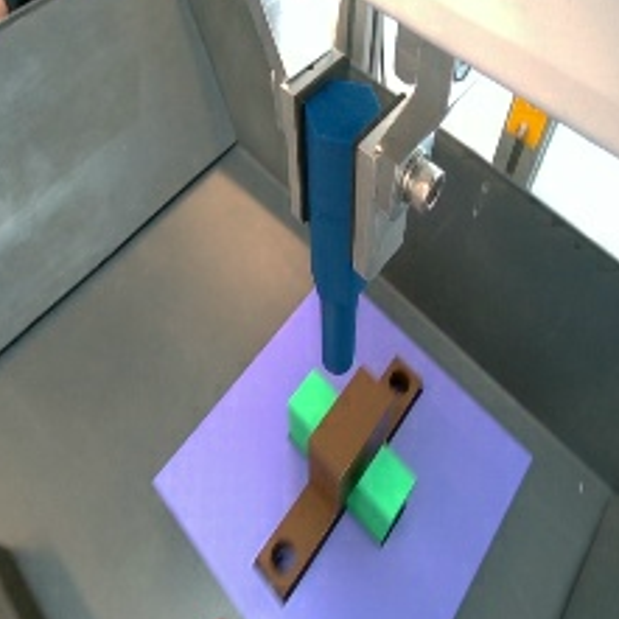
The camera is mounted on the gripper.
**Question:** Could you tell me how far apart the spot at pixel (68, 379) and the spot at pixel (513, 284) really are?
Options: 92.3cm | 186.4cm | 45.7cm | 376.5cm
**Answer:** 45.7cm

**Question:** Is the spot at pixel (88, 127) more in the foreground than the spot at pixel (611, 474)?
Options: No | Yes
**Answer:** No

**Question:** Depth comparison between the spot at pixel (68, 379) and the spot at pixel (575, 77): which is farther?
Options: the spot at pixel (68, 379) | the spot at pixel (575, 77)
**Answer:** the spot at pixel (68, 379)

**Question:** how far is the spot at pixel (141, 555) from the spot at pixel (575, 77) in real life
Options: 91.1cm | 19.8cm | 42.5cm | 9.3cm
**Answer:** 42.5cm

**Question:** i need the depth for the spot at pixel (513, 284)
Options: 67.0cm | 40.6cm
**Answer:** 40.6cm

